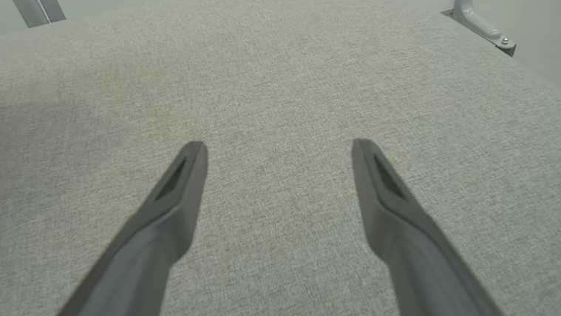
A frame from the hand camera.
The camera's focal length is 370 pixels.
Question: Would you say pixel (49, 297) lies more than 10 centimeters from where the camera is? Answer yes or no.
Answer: Yes.

